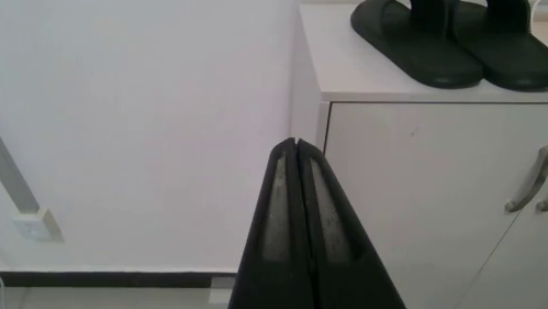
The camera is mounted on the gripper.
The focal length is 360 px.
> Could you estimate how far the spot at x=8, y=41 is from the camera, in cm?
Its depth is about 52.0 cm.
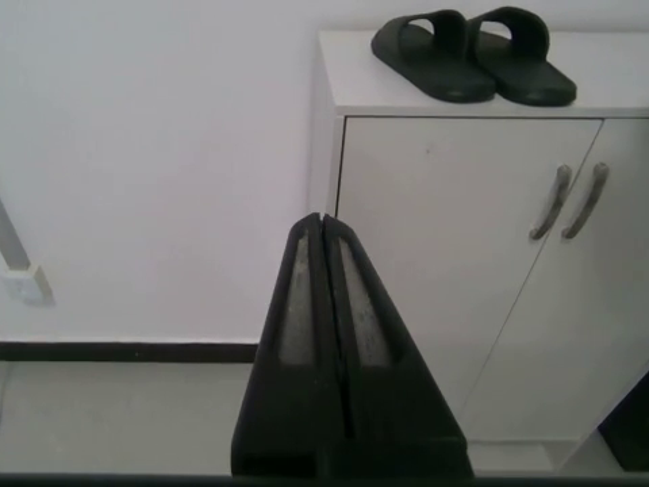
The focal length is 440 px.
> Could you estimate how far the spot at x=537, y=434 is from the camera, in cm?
Its depth is about 79.9 cm.
